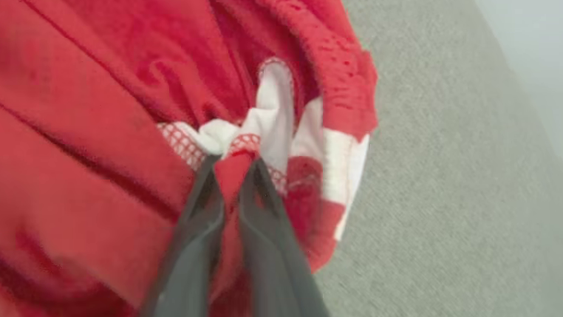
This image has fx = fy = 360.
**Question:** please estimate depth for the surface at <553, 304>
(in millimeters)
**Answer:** 328 mm, roughly.

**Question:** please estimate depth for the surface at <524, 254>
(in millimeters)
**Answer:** 304 mm, roughly.

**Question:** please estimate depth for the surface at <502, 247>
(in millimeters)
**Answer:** 280 mm, roughly.

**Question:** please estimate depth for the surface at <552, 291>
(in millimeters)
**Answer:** 331 mm, roughly.

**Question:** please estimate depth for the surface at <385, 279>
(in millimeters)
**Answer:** 190 mm, roughly.

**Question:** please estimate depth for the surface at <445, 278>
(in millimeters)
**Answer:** 225 mm, roughly.

